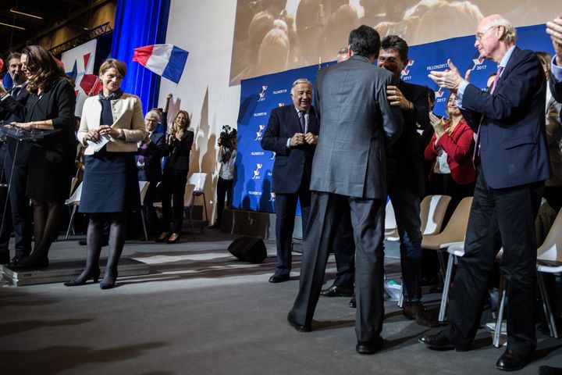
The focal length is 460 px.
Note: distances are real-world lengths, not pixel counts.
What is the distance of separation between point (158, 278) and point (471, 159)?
2.64m

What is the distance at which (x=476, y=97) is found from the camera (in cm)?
206

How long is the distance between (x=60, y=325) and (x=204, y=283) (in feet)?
4.41

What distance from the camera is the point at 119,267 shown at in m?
3.75

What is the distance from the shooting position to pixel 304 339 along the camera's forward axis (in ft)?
7.44

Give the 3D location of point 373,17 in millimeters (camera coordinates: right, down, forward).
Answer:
(1293, -2373, 6480)

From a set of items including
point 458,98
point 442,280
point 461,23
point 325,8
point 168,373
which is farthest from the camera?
point 325,8

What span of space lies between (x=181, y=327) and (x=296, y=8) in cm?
660

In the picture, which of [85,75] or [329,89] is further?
[85,75]

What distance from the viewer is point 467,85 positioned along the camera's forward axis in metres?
2.10

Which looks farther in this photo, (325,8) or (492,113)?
(325,8)

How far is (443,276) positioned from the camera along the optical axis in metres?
3.26

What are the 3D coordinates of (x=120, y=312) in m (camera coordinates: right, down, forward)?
(-0.90, 0.71, 2.61)

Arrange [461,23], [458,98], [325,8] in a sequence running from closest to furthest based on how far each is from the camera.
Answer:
[458,98], [461,23], [325,8]

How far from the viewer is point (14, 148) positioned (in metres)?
3.70

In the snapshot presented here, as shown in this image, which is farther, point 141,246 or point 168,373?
point 141,246

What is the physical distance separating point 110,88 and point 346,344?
2382 mm

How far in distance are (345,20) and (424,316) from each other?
5.38 meters

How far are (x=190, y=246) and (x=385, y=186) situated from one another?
13.5 feet

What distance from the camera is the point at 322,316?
2.75 metres

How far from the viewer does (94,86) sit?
9367 mm

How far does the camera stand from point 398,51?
280 cm

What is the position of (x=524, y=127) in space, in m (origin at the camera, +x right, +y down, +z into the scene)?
(1.06, -0.26, 2.01)
